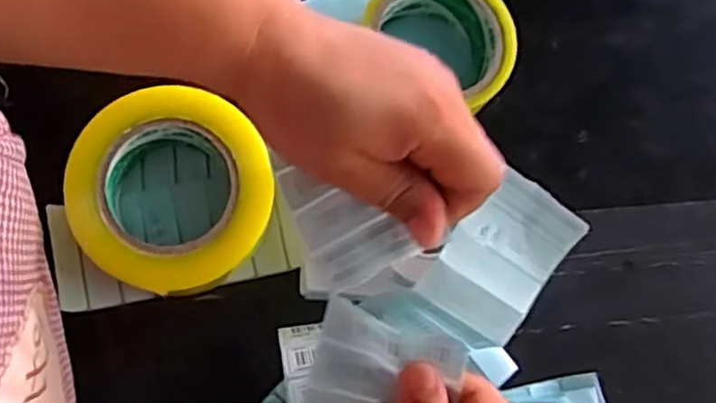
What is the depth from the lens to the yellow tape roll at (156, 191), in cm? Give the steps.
Opposite edges: (62, 191), (276, 191)
Actual size parallel to the image plane: about 13.4 cm
Size in pixels = 276 - 62 = 214 px
Focal length: about 710 px
Depth = focal length * actual size / size in pixels = 710 * 13.4 / 214 = 44.5 cm
